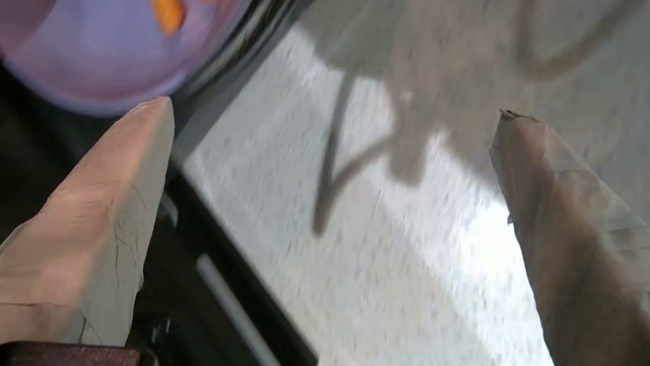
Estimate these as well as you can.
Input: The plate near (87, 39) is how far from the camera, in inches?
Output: around 7.9 in
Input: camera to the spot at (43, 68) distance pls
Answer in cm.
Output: around 19.9 cm
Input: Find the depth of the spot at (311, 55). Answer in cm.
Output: around 23.2 cm
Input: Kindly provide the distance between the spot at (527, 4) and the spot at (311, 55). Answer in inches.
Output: around 3.7 in
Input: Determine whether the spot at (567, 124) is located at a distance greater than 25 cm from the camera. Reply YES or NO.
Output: NO
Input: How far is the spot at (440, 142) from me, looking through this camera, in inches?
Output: around 8.7 in
